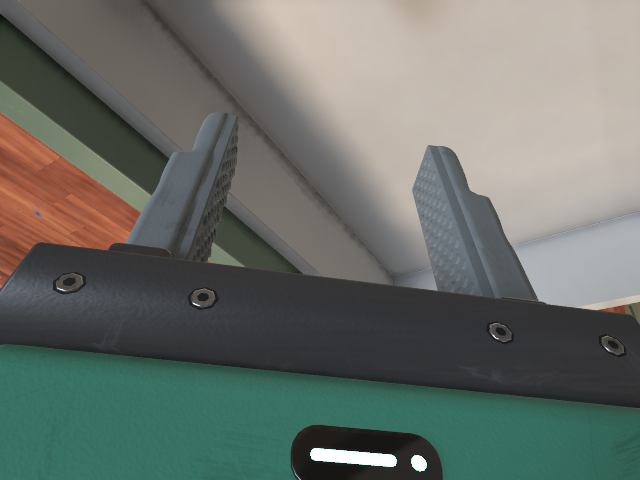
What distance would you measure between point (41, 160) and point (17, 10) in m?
1.484

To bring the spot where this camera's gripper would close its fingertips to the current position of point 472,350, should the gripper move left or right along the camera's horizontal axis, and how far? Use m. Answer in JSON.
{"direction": "right", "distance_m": 0.021}

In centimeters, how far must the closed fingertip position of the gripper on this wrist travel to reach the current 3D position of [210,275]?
9.6

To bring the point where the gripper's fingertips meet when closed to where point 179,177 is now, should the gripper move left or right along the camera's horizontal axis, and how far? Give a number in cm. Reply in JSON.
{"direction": "left", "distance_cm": 4.1}

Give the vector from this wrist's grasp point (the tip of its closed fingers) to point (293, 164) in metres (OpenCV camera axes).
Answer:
(-0.025, -0.031, 0.208)

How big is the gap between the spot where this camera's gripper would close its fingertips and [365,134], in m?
0.189

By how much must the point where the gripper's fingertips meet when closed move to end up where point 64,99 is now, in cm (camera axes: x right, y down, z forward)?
(-12.5, -3.6, 5.1)

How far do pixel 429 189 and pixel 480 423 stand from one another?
0.097 meters

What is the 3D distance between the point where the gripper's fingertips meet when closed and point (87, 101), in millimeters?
141

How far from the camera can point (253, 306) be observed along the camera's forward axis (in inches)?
2.87

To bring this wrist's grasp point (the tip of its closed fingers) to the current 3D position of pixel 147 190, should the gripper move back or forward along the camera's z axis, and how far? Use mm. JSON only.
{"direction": "forward", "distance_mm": 80}

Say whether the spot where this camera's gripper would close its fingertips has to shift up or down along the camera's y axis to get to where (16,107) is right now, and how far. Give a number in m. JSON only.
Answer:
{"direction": "up", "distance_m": 0.028}

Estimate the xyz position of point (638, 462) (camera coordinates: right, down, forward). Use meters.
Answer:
(0.044, 0.031, 0.062)

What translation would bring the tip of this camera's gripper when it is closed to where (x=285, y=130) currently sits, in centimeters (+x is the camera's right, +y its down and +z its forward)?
(-3.0, -5.2, 18.0)

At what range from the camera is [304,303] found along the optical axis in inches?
2.96

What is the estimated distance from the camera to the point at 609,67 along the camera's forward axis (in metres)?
0.289

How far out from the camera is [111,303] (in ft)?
0.226

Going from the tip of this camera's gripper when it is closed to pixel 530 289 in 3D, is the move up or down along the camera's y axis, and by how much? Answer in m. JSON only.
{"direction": "down", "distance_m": 0.043}

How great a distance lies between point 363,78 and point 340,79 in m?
0.016

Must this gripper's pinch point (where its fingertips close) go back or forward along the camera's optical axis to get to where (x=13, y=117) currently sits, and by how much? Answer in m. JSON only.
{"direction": "forward", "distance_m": 0.042}
